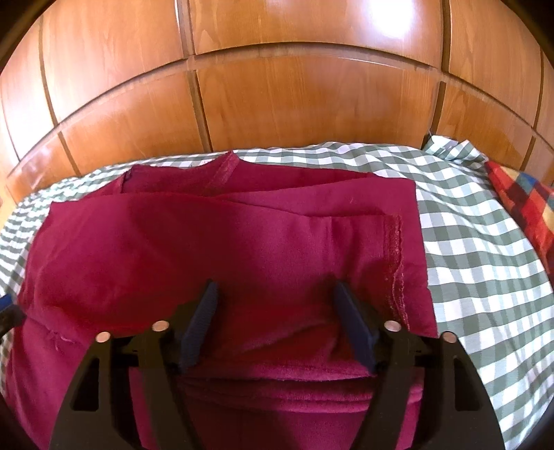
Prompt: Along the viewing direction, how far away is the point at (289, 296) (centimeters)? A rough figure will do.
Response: Maybe 12 centimeters.

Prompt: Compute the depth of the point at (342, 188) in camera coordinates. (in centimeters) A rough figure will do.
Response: Roughly 16 centimeters.

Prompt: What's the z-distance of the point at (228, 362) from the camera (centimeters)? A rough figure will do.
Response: The camera is 9 centimeters from the point at (228, 362).

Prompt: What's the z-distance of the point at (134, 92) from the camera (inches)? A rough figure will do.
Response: Its depth is about 10 inches.

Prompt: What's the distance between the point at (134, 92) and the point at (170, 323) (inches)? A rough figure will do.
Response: About 15 inches, straight-line.

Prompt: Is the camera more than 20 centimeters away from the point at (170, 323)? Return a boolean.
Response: False

